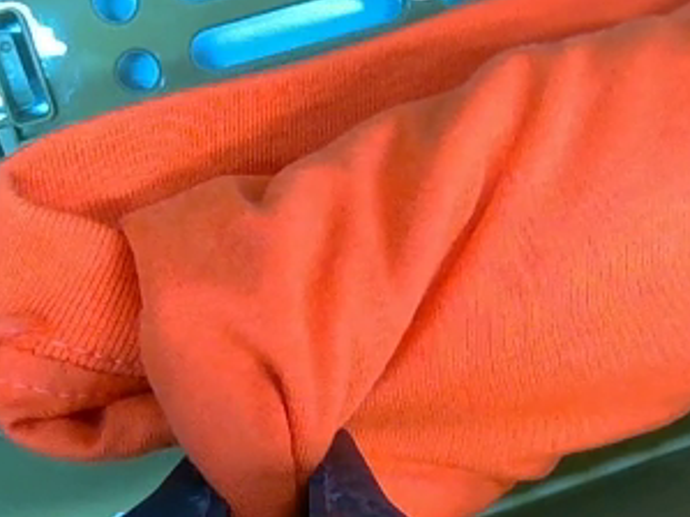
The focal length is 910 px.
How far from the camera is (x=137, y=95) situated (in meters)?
0.208

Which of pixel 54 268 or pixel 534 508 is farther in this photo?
pixel 534 508

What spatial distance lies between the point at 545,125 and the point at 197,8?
0.328ft

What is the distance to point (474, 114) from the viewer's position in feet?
0.450

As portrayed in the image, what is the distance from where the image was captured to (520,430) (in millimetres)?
146

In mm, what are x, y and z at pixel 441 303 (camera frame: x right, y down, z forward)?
(14, 7, 134)

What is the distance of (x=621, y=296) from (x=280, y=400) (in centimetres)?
5.8

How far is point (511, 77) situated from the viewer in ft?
0.467

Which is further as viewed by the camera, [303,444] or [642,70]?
[642,70]

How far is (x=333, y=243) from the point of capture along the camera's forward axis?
125mm

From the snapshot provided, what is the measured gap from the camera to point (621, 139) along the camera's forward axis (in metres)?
0.139

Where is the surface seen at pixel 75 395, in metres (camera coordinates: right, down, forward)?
(-0.040, 0.020, 0.129)

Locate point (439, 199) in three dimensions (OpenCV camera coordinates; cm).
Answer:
(1.3, -0.8, 13.0)

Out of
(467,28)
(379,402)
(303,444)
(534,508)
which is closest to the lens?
(303,444)

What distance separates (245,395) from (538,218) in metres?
0.053

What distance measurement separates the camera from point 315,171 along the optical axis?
0.430 ft

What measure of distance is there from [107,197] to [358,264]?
0.042 metres

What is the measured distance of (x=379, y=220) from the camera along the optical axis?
129 millimetres

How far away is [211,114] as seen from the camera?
147 millimetres

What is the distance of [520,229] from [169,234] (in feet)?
0.167

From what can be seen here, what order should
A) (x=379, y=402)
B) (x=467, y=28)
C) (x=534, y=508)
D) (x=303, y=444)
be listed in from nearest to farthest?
(x=303, y=444), (x=379, y=402), (x=467, y=28), (x=534, y=508)

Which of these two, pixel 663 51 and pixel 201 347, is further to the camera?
pixel 663 51
